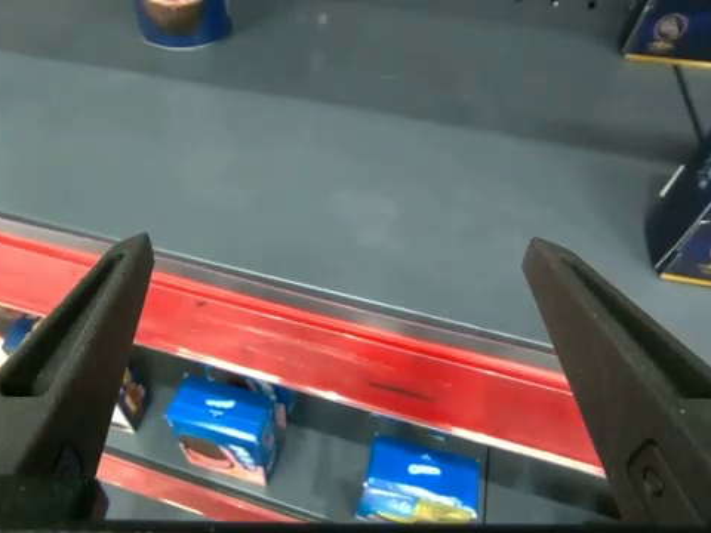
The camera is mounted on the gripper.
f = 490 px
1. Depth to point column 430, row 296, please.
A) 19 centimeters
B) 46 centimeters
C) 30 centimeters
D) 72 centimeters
A
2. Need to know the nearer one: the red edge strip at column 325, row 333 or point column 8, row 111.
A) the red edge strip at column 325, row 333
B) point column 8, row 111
A
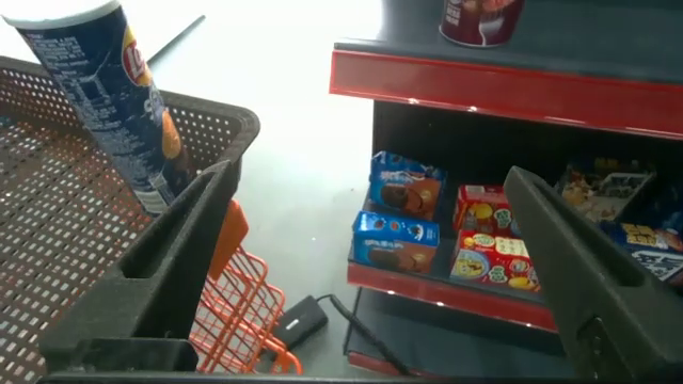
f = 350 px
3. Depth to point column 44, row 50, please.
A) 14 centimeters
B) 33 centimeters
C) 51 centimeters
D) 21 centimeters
D
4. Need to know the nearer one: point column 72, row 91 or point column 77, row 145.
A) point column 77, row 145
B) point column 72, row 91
B
